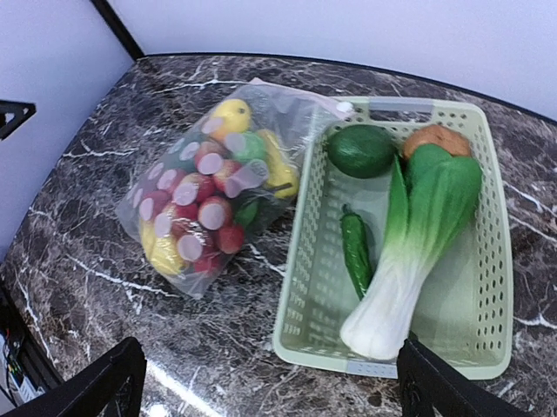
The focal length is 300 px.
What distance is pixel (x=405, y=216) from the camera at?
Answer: 10.3 inches
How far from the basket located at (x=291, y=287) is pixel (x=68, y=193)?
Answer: 21.4 inches
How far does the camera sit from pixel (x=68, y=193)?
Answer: 21.3 inches
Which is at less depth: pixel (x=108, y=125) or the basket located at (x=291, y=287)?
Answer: The basket located at (x=291, y=287)
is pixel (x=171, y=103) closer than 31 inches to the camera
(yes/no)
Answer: Yes
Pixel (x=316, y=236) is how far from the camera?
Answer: 13.3 inches
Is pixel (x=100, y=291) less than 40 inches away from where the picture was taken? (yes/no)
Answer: Yes
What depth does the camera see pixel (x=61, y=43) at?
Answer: 21.7 inches
